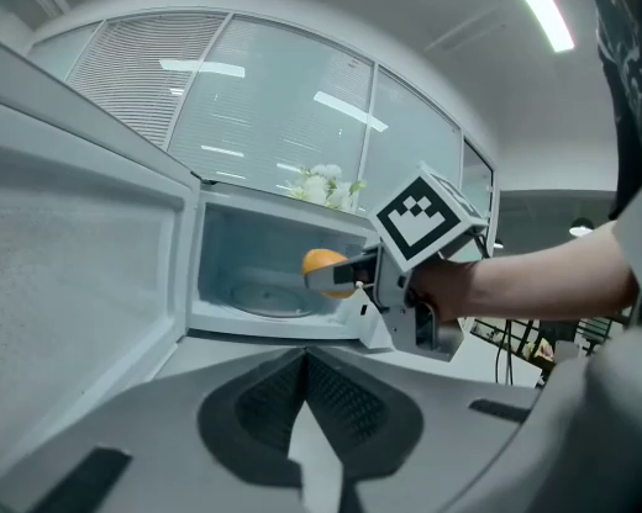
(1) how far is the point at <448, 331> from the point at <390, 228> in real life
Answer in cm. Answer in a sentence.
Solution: That's roughly 13.2 centimeters.
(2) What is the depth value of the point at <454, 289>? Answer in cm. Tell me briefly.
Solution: Somewhere near 14.6 centimeters.
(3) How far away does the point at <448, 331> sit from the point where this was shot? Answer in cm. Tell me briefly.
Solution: Depth: 17.4 centimeters.
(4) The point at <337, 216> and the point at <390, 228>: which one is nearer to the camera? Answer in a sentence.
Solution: The point at <390, 228> is nearer the lens.
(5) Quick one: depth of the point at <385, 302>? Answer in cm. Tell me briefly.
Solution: 16.1 centimeters, roughly.
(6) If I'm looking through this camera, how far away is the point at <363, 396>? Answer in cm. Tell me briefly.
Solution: Roughly 6.4 centimeters.
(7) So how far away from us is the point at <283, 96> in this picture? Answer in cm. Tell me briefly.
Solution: Approximately 84.5 centimeters.
